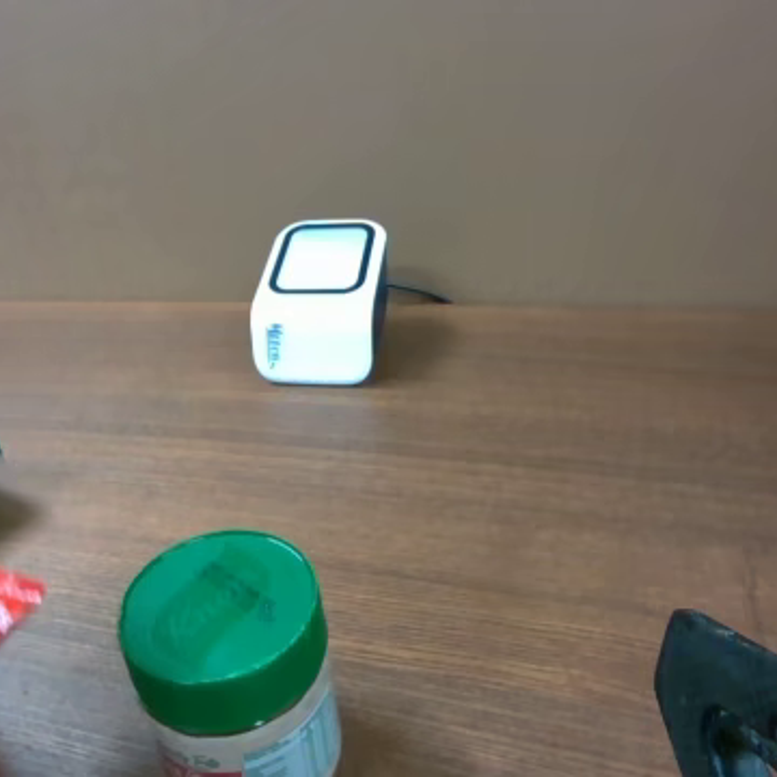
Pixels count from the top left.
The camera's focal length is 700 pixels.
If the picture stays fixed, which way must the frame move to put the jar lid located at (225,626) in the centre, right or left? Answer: left
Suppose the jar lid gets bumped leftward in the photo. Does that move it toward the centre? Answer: no
